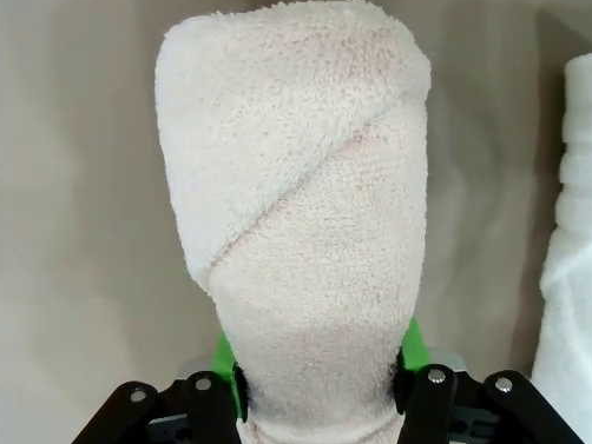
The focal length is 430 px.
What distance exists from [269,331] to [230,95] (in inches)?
2.41

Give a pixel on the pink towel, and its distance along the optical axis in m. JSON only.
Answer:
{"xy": [296, 190], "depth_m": 0.098}

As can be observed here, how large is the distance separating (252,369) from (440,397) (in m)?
0.054

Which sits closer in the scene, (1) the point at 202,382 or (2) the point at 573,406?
(1) the point at 202,382

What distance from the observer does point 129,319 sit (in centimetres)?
17.0

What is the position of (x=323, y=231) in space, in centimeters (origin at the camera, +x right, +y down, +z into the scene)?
(0.7, 0.2, 10.1)

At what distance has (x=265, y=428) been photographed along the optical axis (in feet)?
0.425

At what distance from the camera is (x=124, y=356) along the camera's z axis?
0.576 feet

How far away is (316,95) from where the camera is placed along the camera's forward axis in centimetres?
9.1

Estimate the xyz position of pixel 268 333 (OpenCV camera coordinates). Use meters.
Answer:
(-0.008, 0.030, 0.113)

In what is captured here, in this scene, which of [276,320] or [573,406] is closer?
[276,320]

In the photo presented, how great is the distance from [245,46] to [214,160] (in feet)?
0.091

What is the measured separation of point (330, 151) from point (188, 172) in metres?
0.035

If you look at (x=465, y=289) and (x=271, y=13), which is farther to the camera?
(x=465, y=289)

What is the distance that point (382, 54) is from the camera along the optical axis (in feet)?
0.300

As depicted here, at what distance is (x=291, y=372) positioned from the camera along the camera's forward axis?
11.7 centimetres

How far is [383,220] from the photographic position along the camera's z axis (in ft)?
0.336

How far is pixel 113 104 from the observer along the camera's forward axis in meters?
0.143
